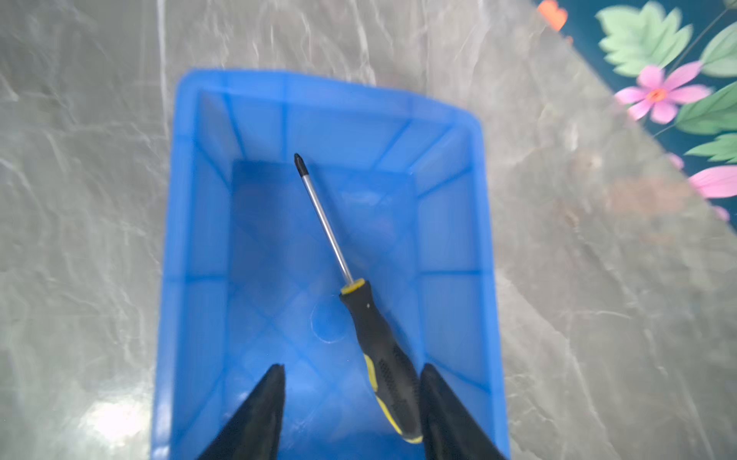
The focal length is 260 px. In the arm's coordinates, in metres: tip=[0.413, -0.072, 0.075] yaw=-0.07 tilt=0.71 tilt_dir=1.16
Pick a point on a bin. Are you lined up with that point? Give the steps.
Bin: pixel (200, 239)
Spot straight below the gripper: (324, 346)
Offset right in the picture ≈ -0.059 m
Offset up in the picture ≈ 0.050 m
Picture right, in the arm's axes = (cos(yaw), sin(yaw)) = (cos(-0.07), sin(-0.07)) = (0.998, -0.070)
Picture up, in the arm's axes = (-sin(yaw), cos(yaw)) = (0.070, 0.998)
Move = offset right × picture right + offset up × picture up = -0.059 × (0.998, -0.070) + 0.050 × (0.070, 0.998) = (-0.055, 0.054) m
New position = tip + move = (0.413, -0.072) + (-0.055, 0.054) = (0.358, -0.018) m
Distance to move = √((-0.055)² + 0.054²) = 0.077 m
Lined up (within 0.02 m)? 0.077 ≥ 0.02, so no
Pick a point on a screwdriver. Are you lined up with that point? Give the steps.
Screwdriver: pixel (374, 338)
Spot straight below the gripper: (324, 346)
Offset right in the picture ≈ 0.026 m
Offset up in the picture ≈ 0.005 m
Picture right, in the arm's axes = (cos(yaw), sin(yaw)) = (cos(-0.07), sin(-0.07)) = (0.998, -0.070)
Picture up, in the arm's axes = (-sin(yaw), cos(yaw)) = (0.070, 0.998)
Move = offset right × picture right + offset up × picture up = 0.026 × (0.998, -0.070) + 0.005 × (0.070, 0.998) = (0.026, 0.003) m
New position = tip + move = (0.413, -0.072) + (0.026, 0.003) = (0.439, -0.069) m
Distance to move = √(0.026² + 0.003²) = 0.026 m
Lined up (within 0.02 m)? 0.026 ≥ 0.02, so no
